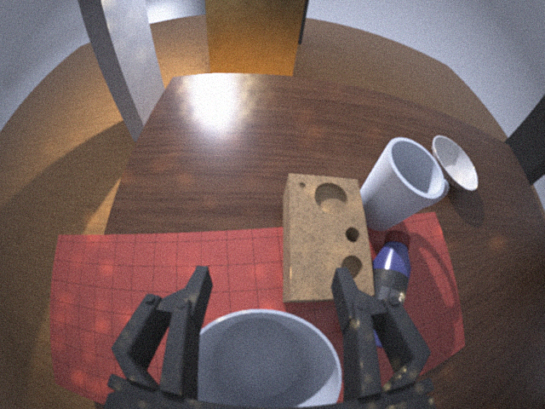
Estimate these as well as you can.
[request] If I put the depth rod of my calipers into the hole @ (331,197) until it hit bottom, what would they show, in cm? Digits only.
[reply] 0.7
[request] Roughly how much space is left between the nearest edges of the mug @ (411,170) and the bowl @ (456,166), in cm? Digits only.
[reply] 9.7
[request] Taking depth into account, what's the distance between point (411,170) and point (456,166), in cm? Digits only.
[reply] 23.2
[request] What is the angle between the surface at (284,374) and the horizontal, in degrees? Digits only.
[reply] 0
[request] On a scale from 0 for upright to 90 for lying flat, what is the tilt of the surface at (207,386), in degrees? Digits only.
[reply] 6
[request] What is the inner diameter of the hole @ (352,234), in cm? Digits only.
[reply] 1.5
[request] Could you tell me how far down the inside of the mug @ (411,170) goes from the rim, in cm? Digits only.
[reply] 8.9
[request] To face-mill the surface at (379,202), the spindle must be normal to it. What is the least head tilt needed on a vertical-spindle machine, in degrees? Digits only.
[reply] 86
